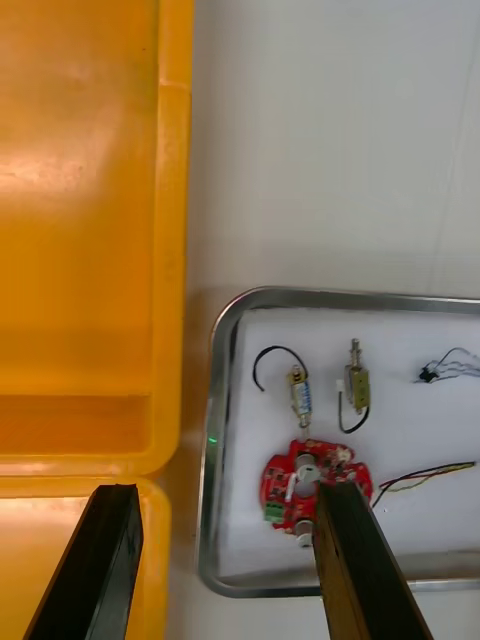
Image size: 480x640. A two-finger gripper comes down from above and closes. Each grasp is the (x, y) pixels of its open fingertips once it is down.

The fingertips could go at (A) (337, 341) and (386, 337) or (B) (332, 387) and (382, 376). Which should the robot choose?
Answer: B

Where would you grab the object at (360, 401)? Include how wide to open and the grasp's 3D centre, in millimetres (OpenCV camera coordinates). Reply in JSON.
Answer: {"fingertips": [[331, 376], [379, 378]], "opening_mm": 40, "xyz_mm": [97, 52, 305]}

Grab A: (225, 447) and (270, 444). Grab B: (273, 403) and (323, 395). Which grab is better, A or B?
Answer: B

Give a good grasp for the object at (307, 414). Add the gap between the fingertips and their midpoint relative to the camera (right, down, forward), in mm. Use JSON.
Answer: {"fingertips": [[275, 402], [320, 397]], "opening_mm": 35, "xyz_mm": [52, 69, 302]}

